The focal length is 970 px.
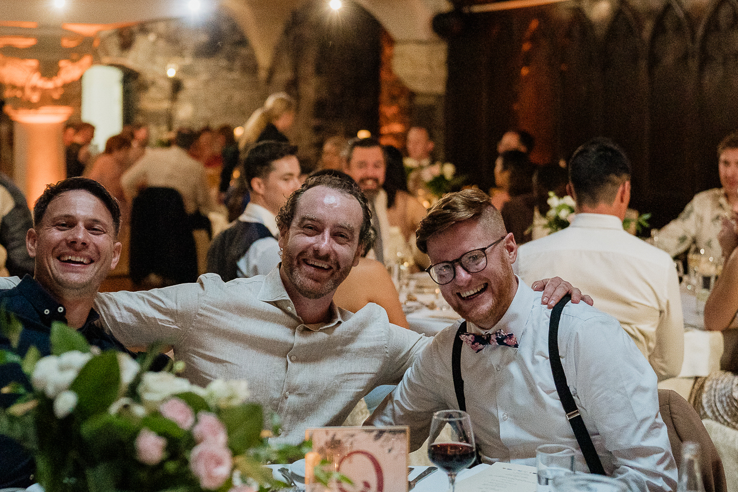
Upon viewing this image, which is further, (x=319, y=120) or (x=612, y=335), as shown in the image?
(x=319, y=120)

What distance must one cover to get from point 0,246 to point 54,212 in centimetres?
356

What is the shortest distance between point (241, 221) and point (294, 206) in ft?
5.40

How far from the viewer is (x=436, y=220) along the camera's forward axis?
224 cm

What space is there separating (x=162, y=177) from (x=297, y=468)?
6.64 meters

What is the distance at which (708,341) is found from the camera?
13.8 feet

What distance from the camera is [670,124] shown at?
8805mm

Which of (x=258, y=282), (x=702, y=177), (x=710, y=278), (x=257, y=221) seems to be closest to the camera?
(x=258, y=282)

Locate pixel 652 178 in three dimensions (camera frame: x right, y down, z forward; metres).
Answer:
(2.58, -0.62, 9.02)

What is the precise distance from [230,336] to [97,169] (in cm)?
735

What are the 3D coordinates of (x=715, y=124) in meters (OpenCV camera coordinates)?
(2.93, -1.04, 8.38)

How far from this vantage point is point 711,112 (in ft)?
27.6

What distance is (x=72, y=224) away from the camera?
88.7 inches

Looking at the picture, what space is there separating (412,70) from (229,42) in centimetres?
261

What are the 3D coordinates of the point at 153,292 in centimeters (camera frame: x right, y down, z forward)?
(-56, 12, 249)

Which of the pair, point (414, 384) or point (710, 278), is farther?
point (710, 278)

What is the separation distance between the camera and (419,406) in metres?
2.41

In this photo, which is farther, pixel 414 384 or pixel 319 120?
pixel 319 120

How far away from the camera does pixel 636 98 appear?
918 centimetres

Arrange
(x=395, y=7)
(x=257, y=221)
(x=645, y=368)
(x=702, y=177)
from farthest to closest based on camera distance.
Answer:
(x=395, y=7) → (x=702, y=177) → (x=257, y=221) → (x=645, y=368)

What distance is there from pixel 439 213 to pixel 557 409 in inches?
20.0

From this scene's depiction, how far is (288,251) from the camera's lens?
2.46 m

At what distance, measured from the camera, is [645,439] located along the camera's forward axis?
213 cm
